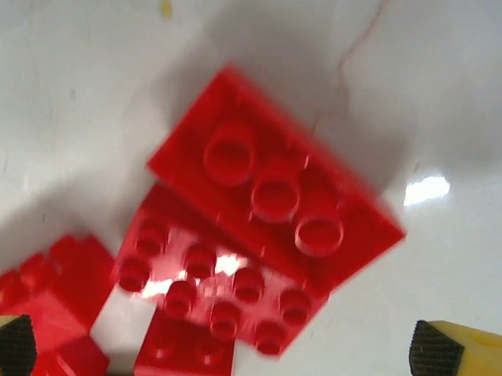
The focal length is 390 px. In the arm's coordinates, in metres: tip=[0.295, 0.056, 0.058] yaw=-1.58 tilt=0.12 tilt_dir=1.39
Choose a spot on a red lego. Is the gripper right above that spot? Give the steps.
Red lego: at (182, 371)
Going straight down, the gripper lands at: (231, 277)
Offset right in the picture ≈ -0.015 m
Offset up in the picture ≈ -0.033 m
Picture right, in the arm's axes = (cos(yaw), sin(yaw)) = (cos(-1.58), sin(-1.58)) = (-0.009, -1.000)
Picture up, in the arm's axes = (-sin(yaw), cos(yaw)) = (1.000, -0.009)
Move = offset right × picture right + offset up × picture up = -0.015 × (-0.009, -1.000) + (-0.033) × (1.000, -0.009) = (-0.033, 0.015) m
New position = tip + move = (0.295, 0.056) + (-0.033, 0.015) = (0.262, 0.071) m
Distance to move = √((-0.033)² + 0.015²) = 0.036 m
Lined up (within 0.02 m)? 0.036 ≥ 0.02, so no
